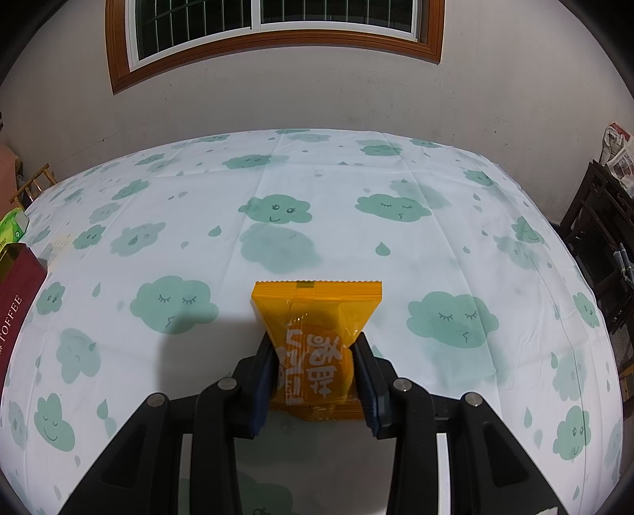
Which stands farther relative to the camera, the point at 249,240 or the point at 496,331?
the point at 249,240

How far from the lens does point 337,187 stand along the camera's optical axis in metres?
0.233

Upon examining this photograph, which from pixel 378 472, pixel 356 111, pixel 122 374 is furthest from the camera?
pixel 356 111

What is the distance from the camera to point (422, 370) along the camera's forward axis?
0.383ft

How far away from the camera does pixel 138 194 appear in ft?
0.810

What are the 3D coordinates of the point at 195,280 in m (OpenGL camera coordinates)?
(-0.082, -0.005, -0.157)

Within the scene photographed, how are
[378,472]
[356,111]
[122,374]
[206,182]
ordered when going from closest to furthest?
[378,472]
[122,374]
[206,182]
[356,111]

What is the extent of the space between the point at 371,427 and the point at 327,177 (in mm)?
238

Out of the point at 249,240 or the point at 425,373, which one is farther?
the point at 249,240

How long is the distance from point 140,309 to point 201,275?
54 mm

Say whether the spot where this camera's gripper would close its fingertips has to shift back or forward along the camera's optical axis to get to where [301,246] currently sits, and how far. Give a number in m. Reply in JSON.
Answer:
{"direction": "forward", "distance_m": 0.049}

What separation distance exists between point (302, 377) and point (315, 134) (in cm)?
37.3

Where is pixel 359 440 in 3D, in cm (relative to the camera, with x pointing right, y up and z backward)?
(2.2, -7.9, -9.5)

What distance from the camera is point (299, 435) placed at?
9.7 centimetres

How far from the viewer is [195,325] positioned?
0.135m

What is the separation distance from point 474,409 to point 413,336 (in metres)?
0.075

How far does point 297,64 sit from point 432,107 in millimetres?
604

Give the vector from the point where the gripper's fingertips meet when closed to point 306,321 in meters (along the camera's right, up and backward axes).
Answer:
(-0.004, 0.016, 0.027)

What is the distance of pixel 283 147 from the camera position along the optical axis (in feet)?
1.018

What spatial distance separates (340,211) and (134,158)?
45.6 cm

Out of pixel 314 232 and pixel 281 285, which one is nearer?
pixel 281 285

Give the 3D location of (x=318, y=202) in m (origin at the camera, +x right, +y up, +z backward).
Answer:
(0.006, 0.065, -0.215)

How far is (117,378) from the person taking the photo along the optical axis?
0.106 meters

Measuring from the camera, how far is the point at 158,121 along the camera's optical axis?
2.743 ft

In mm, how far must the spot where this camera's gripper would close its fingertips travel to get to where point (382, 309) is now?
46

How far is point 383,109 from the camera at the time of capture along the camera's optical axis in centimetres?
83.6

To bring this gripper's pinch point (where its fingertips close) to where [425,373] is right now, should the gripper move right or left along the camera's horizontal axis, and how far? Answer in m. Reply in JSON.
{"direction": "right", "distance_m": 0.061}
